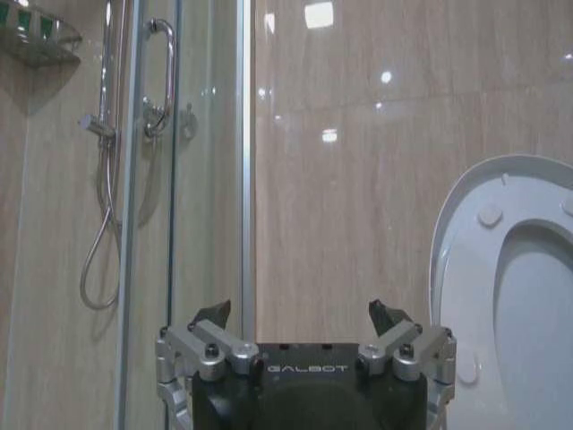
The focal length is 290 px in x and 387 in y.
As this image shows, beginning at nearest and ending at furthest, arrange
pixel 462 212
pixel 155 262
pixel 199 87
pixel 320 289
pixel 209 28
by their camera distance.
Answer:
pixel 155 262 → pixel 462 212 → pixel 199 87 → pixel 209 28 → pixel 320 289

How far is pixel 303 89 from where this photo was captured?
3.009 ft

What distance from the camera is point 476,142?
786 millimetres

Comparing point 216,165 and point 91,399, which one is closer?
point 216,165

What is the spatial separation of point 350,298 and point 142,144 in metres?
0.573

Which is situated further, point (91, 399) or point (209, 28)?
point (91, 399)

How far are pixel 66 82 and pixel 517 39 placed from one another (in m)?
1.423

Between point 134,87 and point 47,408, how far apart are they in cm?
91.3

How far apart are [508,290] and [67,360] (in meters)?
1.191

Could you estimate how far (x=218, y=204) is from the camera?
72.8 centimetres

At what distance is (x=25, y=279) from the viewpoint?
3.167 feet

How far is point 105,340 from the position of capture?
0.900m

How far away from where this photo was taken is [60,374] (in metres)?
0.916

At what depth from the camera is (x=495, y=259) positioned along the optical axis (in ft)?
1.609

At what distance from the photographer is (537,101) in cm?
76.7

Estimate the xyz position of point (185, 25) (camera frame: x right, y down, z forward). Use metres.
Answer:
(-0.197, -0.279, 0.566)

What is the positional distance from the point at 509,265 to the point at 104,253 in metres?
1.068

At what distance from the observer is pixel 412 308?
756 millimetres

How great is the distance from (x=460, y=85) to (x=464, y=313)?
56.7cm

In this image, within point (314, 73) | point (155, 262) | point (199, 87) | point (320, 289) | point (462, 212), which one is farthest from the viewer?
point (314, 73)

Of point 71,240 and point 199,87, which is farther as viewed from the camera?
point 71,240

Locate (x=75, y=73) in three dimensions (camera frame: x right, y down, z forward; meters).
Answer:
(-0.728, -0.370, 0.999)

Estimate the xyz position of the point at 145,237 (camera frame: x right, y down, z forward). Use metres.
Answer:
(-0.219, 0.025, 0.449)
